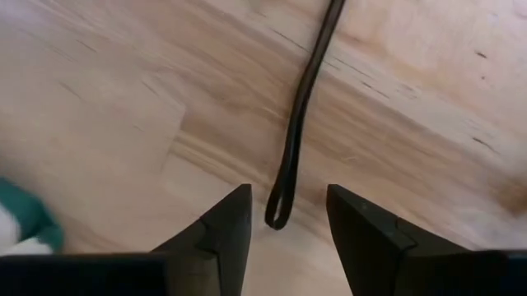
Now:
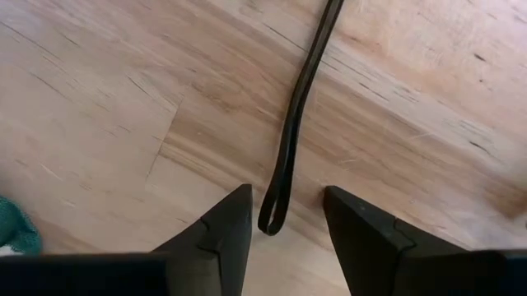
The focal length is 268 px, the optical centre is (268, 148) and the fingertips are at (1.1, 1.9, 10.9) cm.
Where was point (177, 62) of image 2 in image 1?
[186, 65]
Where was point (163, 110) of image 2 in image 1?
[173, 110]
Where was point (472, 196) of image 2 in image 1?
[475, 192]
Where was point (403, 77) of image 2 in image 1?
[404, 76]
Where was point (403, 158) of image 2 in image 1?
[406, 154]
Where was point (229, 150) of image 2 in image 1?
[236, 148]
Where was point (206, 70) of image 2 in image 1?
[213, 72]
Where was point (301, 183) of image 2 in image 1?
[306, 179]
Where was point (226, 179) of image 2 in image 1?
[234, 176]
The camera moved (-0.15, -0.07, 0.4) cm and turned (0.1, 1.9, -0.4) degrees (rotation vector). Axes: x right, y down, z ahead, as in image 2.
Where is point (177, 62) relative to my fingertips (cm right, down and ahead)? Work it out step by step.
In image 1: (186, 65)
Lens distortion: small
With the camera's turn undone = (186, 65) rotated by (-0.1, -1.9, 0.4) degrees = (177, 64)
Shift in y = 64 - 62 = 2 px, too small to triangulate
Estimated depth ≈ 9.9 cm
Right of the camera = (x - centre x) · depth / focal length = (177 - 268) · 9.9 / 268 = -3.4 cm
Down from the camera = (y - centre y) · depth / focal length = (62 - 148) · 9.9 / 268 = -3.2 cm
Offset = (right, down, depth) - fingertips = (-3.4, -3.2, 9.9) - (1.1, 1.9, 10.9) = (-4.5, -5.1, -1.0) cm
Is that point where the fingertips would close? no
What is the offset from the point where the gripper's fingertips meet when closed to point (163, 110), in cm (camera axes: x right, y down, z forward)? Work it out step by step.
In image 1: (173, 110)
Lens distortion: small
With the camera's turn undone = (173, 110) rotated by (-0.1, -1.9, 0.4) degrees = (163, 109)
Shift in y = 109 - 110 = -1 px, too small to triangulate
Estimated depth ≈ 10.3 cm
Right of the camera = (x - centre x) · depth / focal length = (163 - 268) · 10.3 / 268 = -4.0 cm
Down from the camera = (y - centre y) · depth / focal length = (110 - 148) · 10.3 / 268 = -1.5 cm
Offset = (right, down, depth) - fingertips = (-4.0, -1.5, 10.3) - (1.1, 1.9, 10.9) = (-5.1, -3.4, -0.6) cm
Is that point where the fingertips would close? no
